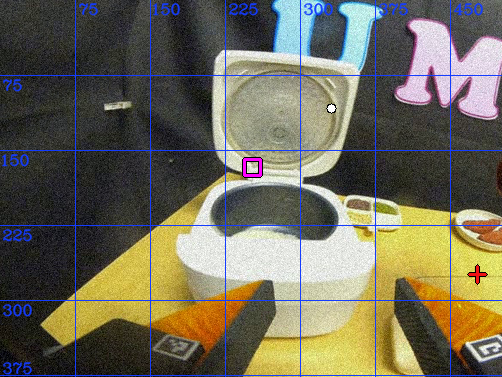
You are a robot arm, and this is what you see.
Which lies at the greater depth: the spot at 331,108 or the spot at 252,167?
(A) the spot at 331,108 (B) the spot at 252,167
B
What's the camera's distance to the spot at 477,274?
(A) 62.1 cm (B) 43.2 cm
B
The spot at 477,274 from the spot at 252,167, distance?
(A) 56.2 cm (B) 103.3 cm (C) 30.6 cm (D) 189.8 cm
A
